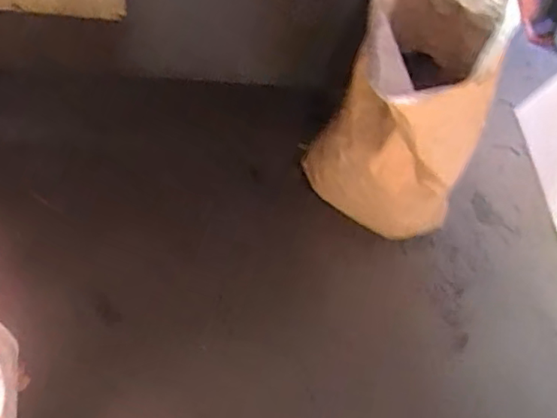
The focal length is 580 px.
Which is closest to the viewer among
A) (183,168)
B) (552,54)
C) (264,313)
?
(264,313)

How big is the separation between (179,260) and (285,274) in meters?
0.29

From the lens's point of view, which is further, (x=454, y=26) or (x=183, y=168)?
(x=183, y=168)

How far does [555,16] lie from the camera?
92.50 inches

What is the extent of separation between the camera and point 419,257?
1546 mm

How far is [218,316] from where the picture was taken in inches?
59.16

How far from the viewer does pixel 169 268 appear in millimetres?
1564

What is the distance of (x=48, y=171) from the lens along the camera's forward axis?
1.67 m

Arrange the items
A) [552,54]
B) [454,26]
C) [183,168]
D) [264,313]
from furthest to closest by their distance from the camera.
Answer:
[552,54] > [183,168] > [264,313] > [454,26]

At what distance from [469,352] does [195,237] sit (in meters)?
0.79

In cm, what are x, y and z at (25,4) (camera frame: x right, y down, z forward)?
(-57.5, -46.4, 137.3)

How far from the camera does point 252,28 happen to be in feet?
4.71

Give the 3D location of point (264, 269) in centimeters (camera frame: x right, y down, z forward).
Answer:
(-3.6, 16.2, 154.4)

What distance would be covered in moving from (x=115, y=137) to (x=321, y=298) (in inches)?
28.50

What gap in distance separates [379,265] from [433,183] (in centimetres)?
39.1

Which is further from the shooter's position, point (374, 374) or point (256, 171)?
point (256, 171)

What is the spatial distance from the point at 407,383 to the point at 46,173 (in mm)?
1130

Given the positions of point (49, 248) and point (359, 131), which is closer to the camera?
point (359, 131)

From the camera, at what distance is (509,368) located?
1.39 metres

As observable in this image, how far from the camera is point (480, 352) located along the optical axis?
141.5 centimetres

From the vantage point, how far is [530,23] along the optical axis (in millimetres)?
2301

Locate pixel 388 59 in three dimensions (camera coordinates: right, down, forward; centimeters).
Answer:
(22.5, -30.5, 119.7)

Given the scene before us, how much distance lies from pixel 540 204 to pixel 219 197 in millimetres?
959
